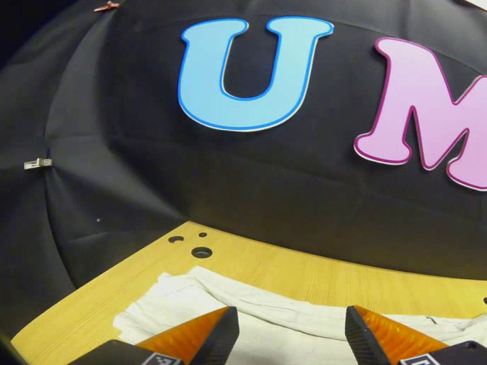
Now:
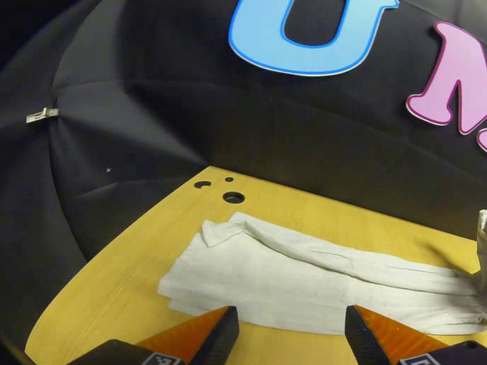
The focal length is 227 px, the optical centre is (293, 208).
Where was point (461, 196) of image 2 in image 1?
[442, 237]
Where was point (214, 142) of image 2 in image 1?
[188, 199]
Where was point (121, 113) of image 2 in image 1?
[106, 169]
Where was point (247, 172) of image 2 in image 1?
[221, 228]
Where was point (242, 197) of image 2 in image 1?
[210, 252]
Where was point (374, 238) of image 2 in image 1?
[338, 292]
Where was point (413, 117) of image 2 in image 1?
[365, 161]
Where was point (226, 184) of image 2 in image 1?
[198, 239]
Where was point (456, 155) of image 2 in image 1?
[425, 195]
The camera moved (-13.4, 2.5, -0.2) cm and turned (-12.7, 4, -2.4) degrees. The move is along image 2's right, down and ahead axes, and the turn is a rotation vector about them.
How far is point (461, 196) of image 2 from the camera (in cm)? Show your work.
Match in image 1: (442, 237)
Lens distortion: too large to triangulate
Estimated depth: about 51.2 cm
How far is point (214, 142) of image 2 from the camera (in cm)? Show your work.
Match in image 1: (188, 199)
Lens distortion: too large to triangulate
Estimated depth: about 56.0 cm
